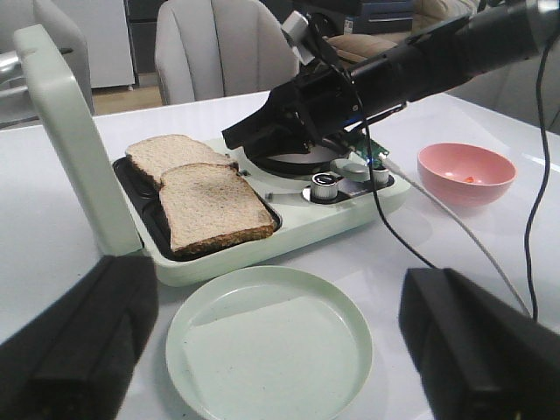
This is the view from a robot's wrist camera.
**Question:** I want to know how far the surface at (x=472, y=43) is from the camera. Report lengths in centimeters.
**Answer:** 37.5 centimeters.

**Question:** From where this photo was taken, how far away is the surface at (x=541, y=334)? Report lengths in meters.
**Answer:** 0.074 meters.

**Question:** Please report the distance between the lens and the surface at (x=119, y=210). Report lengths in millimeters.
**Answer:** 343 millimeters.

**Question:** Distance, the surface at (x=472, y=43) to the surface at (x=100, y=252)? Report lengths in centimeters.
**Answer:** 44.6 centimeters.

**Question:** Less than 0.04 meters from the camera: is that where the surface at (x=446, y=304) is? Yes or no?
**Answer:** No.

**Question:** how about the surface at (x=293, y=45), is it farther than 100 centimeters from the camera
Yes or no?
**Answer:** No.

